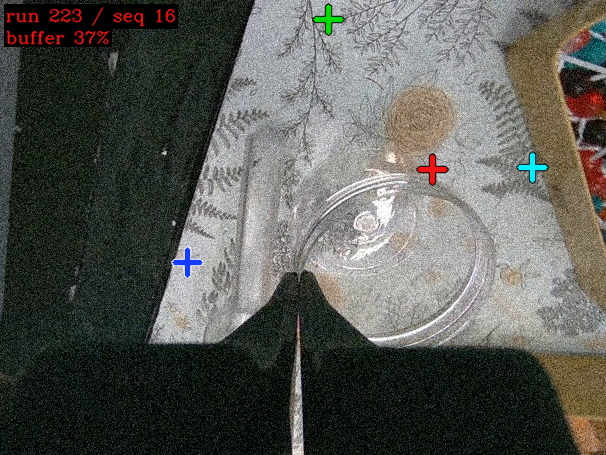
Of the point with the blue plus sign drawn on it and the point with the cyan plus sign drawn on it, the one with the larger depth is the point with the blue plus sign drawn on it.
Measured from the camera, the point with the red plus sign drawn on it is 0.23 m away.
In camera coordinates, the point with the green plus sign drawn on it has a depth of 0.20 m.
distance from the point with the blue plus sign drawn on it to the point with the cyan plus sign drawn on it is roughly 0.24 m
